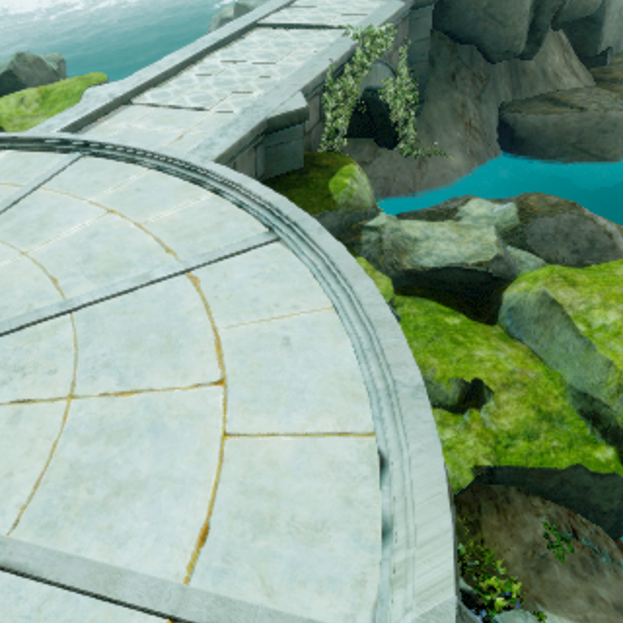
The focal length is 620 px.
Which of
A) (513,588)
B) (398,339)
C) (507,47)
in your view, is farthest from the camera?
(507,47)

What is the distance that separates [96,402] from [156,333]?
1.06 m

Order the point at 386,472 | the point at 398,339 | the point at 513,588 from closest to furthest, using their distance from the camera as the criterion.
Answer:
the point at 386,472 < the point at 398,339 < the point at 513,588

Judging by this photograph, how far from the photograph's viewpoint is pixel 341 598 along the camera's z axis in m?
4.10

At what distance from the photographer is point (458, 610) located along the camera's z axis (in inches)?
157

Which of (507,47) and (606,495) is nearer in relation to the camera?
(606,495)

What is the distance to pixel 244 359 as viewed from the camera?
596 centimetres

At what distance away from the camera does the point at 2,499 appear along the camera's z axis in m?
4.60

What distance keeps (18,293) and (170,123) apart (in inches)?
223

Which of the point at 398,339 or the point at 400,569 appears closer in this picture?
the point at 400,569

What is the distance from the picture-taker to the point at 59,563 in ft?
13.6

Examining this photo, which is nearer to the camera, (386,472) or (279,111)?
(386,472)

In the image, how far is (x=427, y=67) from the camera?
63.3ft

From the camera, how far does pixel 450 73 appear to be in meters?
20.8

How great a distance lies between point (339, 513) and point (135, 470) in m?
1.64

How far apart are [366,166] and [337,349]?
14.5m

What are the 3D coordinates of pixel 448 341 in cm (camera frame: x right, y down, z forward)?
(201, 46, 1012)

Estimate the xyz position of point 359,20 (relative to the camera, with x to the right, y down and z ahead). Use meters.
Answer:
(1.07, -7.44, 16.33)

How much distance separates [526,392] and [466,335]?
1.32 meters

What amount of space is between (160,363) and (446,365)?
504cm

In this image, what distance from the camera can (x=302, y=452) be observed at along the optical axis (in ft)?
16.6

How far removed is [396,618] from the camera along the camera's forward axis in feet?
13.0

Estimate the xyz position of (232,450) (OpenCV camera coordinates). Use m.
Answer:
(-0.68, 1.14, 5.06)
